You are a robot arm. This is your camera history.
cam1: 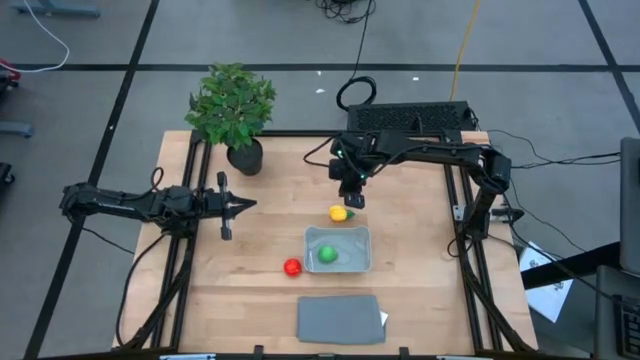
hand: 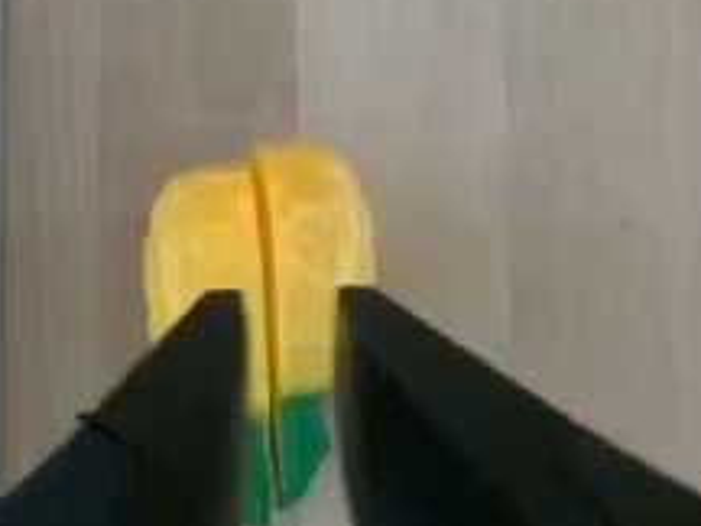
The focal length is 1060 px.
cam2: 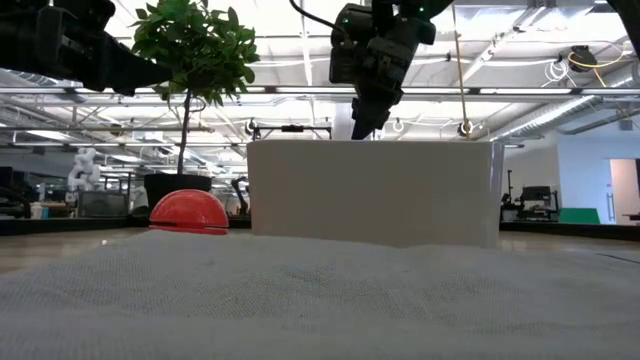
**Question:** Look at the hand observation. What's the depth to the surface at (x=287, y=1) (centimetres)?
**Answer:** I'd estimate 24.3 cm.

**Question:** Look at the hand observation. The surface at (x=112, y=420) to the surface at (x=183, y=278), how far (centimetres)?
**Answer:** It comes to 13.2 cm.

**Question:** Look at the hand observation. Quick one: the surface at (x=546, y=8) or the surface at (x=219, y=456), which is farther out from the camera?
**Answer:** That's the surface at (x=546, y=8).

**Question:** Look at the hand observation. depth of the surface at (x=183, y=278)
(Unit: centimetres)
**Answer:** About 20.5 cm.

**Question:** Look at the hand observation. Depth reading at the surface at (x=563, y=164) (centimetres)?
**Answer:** Estimated at 24.1 cm.

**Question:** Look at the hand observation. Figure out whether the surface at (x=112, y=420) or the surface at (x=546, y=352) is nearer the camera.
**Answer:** The surface at (x=112, y=420) is the nearer one.

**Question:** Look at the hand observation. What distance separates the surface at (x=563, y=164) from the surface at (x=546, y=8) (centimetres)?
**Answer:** 3.5 cm

